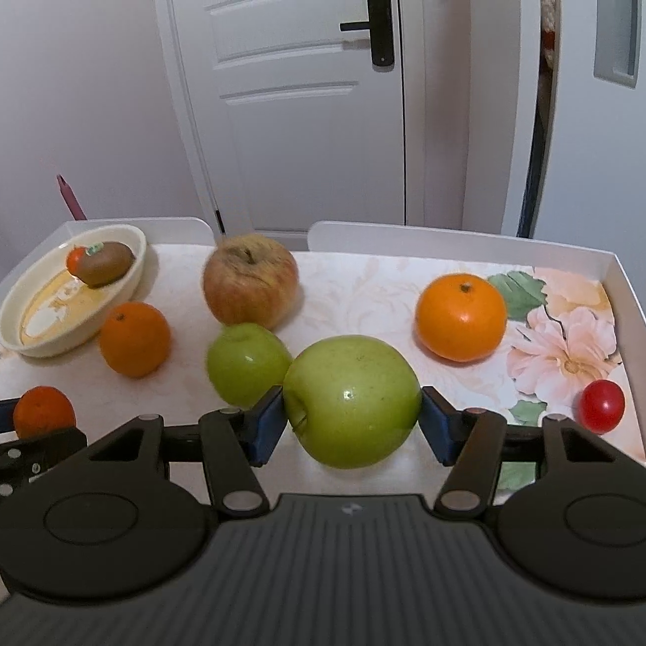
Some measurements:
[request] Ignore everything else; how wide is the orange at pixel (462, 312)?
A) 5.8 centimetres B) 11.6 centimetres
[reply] A)
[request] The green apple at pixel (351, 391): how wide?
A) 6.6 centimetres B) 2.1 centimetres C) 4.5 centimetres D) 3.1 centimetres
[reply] C)
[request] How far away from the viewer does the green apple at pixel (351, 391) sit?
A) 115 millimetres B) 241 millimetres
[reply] A)
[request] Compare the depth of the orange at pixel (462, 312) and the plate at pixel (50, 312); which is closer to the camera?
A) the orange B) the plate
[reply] A)
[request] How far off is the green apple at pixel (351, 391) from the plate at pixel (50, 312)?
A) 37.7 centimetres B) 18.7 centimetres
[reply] A)
